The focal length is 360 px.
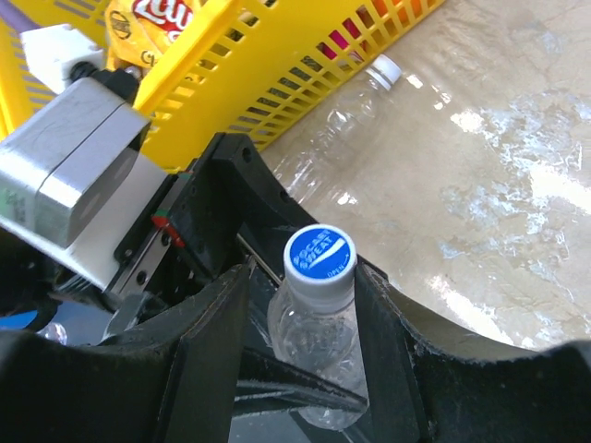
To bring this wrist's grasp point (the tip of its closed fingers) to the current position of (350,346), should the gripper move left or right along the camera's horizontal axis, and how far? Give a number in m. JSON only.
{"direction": "right", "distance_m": 0.024}

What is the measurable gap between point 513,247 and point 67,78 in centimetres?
36.5

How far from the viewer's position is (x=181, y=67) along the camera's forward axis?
0.810 feet

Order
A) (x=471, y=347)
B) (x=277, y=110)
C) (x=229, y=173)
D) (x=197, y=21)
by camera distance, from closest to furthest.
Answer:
(x=471, y=347) → (x=229, y=173) → (x=197, y=21) → (x=277, y=110)

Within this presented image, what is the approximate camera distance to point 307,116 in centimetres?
45.0

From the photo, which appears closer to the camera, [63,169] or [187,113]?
[63,169]

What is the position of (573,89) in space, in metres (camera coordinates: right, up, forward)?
(0.240, 0.121, 0.317)

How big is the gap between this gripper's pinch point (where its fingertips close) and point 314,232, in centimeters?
1.8

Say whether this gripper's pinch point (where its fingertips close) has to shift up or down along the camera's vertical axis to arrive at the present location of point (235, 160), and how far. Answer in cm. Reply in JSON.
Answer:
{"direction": "up", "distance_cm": 5.0}

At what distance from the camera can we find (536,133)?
0.332 m

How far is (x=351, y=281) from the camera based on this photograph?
5.71 inches

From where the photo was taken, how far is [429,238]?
38.4 cm

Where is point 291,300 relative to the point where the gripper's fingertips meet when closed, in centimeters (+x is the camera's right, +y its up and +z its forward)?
(-0.4, -1.7, 2.2)

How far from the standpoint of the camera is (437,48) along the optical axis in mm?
374

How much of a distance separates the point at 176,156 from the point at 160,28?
120 mm

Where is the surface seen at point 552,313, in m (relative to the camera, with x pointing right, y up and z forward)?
(0.229, -0.079, 0.329)

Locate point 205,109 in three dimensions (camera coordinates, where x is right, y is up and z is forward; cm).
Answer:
(-8.8, 10.7, 32.7)

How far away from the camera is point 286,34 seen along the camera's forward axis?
0.941ft

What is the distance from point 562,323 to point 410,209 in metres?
0.173

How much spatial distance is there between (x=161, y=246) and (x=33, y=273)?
0.223 ft

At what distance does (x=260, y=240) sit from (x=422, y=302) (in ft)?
0.796

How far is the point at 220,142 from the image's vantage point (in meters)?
0.182

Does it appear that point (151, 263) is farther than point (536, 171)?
No

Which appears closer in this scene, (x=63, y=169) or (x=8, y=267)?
(x=63, y=169)

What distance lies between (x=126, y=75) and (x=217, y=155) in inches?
2.21

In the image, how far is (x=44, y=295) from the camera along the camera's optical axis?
0.608 ft

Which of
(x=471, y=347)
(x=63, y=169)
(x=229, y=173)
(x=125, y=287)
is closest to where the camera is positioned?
(x=471, y=347)
